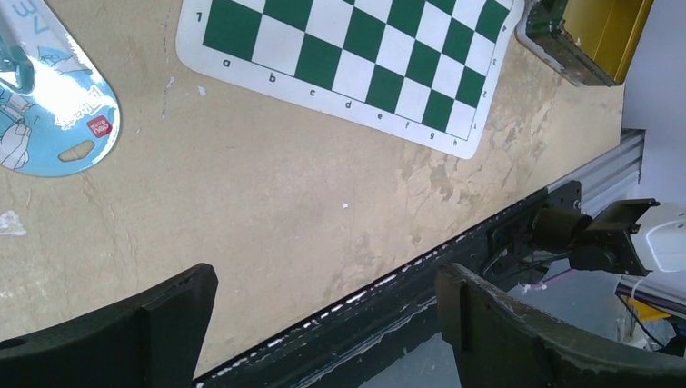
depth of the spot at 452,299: 13.4 cm
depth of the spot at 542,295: 60.3 cm
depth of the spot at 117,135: 27.2 cm
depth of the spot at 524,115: 49.4 cm
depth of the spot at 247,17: 29.8 cm
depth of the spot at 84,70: 25.4 cm
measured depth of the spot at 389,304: 44.0 cm
